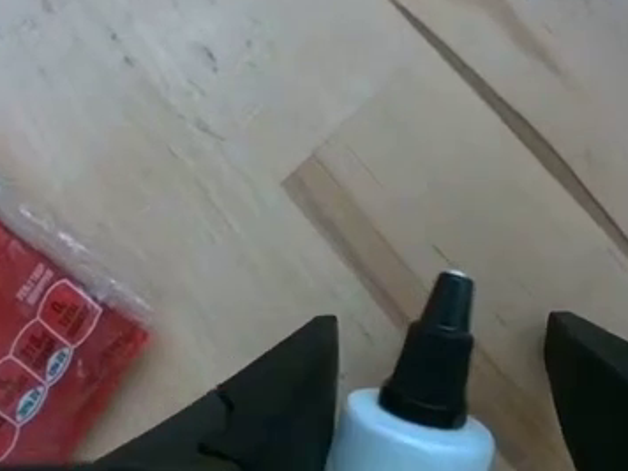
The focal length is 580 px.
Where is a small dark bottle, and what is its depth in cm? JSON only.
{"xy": [413, 447], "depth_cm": 8.8}
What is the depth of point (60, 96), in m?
0.14
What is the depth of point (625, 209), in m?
0.11
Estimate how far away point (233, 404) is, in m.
0.07
